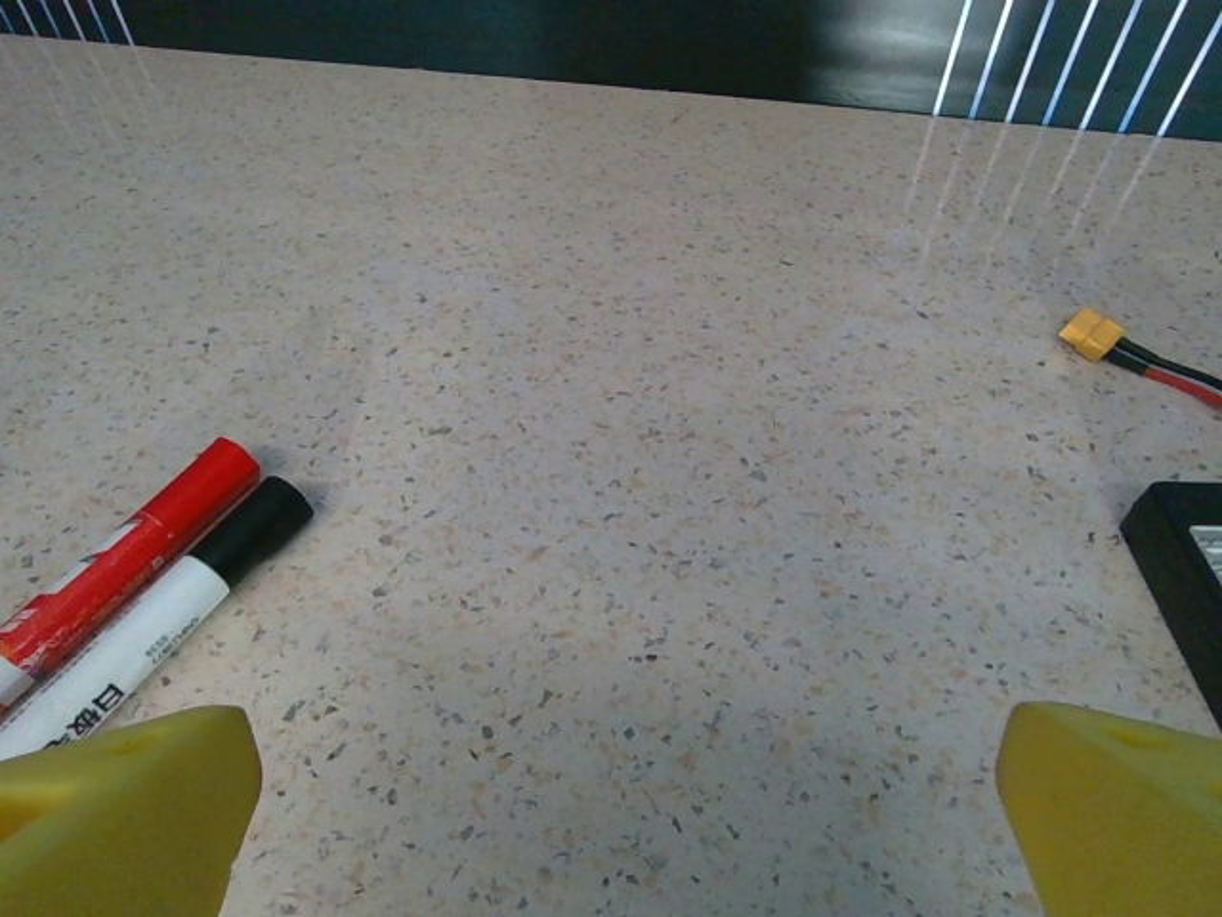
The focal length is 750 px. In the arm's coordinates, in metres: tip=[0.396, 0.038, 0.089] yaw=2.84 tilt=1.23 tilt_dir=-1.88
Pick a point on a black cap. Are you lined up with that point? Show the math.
Black cap: pixel (273, 511)
Spot straight below the gripper: (620, 910)
Gap right in the picture ≈ -0.094 m
Gap up in the picture ≈ 0.093 m
Picture right, in the arm's axes = (cos(yaw), sin(yaw)) = (cos(2.84), sin(2.84)) = (-0.955, 0.297)
Picture up, in the arm's axes = (-sin(yaw), cos(yaw)) = (-0.297, -0.955)
Move = gap right × picture right + gap up × picture up = -0.094 × (-0.955, 0.297) + 0.093 × (-0.297, -0.955) = (0.062, -0.117) m
New position = tip + move = (0.396, 0.038) + (0.062, -0.117) = (0.458, -0.079) m
Length of the move = √(0.062² + (-0.117)²) = 0.132 m
Lined up (within 0.02 m)? 0.132 ≥ 0.02, so no
